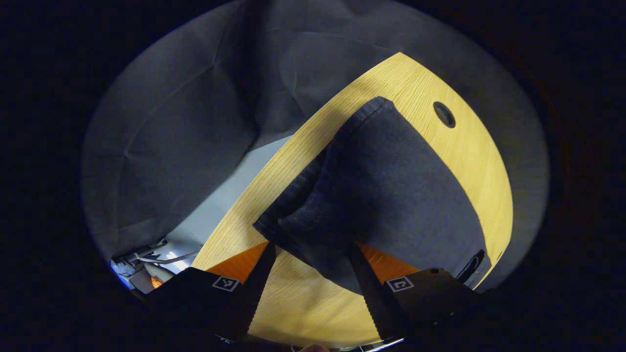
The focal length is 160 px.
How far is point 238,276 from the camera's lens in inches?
2.71

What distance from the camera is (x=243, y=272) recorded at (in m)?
0.07

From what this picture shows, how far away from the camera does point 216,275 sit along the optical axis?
0.206 feet

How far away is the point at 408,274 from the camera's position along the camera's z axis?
6.6 centimetres
